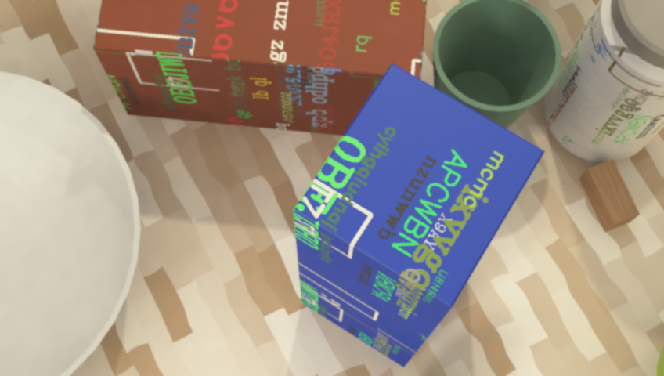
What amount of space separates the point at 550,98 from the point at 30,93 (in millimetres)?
301

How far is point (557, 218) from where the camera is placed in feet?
1.807

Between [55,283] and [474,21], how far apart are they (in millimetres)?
280

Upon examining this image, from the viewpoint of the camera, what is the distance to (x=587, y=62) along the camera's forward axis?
18.85 inches

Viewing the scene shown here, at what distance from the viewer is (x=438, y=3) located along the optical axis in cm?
59.1

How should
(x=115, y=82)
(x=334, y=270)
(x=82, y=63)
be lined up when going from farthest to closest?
1. (x=82, y=63)
2. (x=115, y=82)
3. (x=334, y=270)

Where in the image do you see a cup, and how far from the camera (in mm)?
[496, 57], 556 mm

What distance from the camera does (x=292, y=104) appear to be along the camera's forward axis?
20.61 inches

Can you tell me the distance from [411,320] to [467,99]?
0.143 metres

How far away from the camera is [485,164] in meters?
0.353

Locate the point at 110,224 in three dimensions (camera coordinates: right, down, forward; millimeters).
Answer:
(-125, 21, 525)

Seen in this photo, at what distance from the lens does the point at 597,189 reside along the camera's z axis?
1.763 feet

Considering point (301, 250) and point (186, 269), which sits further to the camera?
point (186, 269)

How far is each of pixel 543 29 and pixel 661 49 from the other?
0.091 meters

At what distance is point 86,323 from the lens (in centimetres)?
50.7

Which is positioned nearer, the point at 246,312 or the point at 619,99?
the point at 619,99

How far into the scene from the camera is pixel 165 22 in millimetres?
481

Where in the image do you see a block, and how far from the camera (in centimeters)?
(608,195), 53.5 centimeters

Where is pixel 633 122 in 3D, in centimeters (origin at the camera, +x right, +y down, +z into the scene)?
(15.9, -3.5, 49.3)
